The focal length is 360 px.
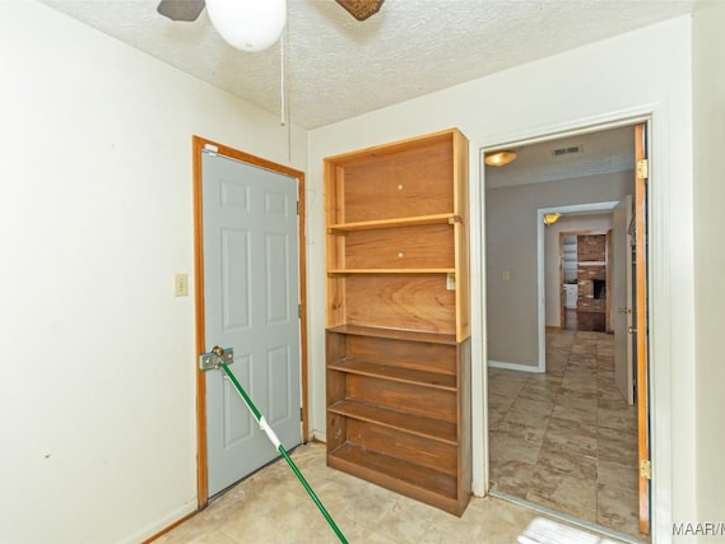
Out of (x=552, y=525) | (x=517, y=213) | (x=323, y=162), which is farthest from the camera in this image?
(x=517, y=213)

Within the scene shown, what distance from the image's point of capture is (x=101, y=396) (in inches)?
61.0

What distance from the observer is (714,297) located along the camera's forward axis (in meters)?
1.44

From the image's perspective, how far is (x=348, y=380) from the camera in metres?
2.56

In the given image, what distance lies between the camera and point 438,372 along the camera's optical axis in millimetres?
2158

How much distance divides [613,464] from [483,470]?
3.45 ft

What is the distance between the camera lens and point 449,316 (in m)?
2.18

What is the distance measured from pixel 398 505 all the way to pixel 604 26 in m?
2.60

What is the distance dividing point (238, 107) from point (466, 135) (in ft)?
4.62

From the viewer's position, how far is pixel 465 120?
2148 millimetres

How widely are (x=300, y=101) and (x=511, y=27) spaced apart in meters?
1.25

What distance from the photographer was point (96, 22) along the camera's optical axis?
1485 millimetres

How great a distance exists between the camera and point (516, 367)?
4763mm

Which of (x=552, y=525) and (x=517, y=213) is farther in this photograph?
(x=517, y=213)

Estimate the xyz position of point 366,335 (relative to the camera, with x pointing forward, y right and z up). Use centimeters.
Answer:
(226, 2, -40)

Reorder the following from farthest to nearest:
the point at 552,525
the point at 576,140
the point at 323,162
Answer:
the point at 576,140 > the point at 323,162 > the point at 552,525

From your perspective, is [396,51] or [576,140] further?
[576,140]

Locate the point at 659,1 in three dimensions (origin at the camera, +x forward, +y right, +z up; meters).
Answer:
(1.53, 1.22, 1.11)

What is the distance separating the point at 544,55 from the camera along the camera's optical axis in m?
1.88

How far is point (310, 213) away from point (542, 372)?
3.70m

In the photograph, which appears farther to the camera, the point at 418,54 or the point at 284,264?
the point at 284,264

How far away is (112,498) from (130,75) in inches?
78.1

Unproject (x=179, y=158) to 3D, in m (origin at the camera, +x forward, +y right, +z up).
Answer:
(1.87, -0.99, 0.61)
